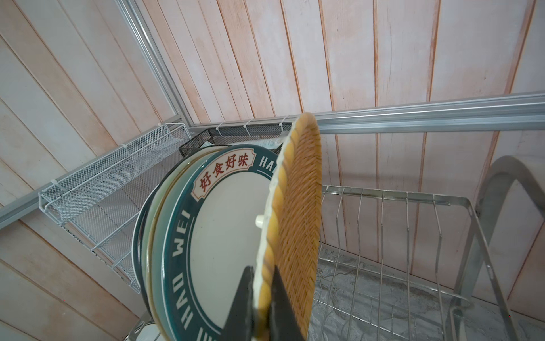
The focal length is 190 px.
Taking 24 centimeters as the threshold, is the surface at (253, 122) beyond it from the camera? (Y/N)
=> Y
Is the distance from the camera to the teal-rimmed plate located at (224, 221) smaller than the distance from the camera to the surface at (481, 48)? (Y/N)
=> Y
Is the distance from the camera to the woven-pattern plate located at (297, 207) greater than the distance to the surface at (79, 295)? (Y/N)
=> N
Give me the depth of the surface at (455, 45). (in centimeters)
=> That's 24.2 centimeters.
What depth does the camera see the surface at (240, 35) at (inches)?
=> 16.0 inches or so.
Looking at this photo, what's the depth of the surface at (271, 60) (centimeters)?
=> The depth is 39.6 centimeters.
